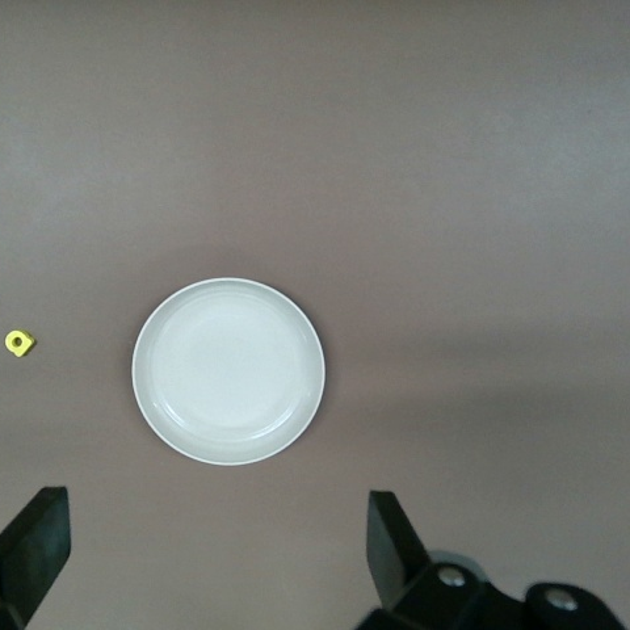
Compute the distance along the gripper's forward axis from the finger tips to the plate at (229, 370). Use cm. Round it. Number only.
38

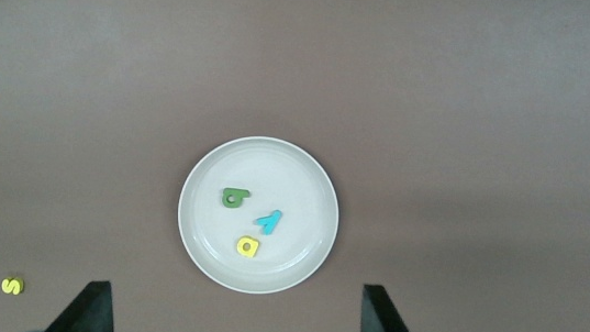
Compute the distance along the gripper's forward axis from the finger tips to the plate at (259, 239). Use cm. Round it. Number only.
37

